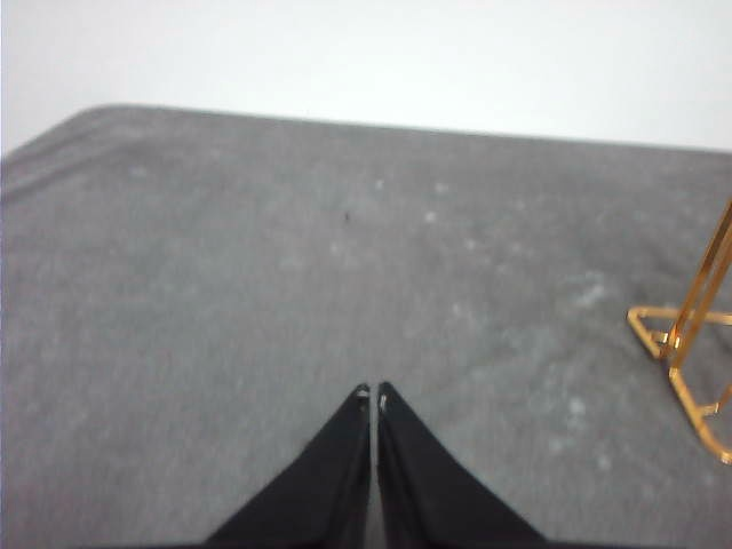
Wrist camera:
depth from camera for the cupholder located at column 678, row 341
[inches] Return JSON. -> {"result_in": 12.6}
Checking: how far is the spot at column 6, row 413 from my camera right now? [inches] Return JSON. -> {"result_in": 10.4}
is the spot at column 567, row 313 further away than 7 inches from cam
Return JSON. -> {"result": true}
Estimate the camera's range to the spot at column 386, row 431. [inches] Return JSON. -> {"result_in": 4.0}
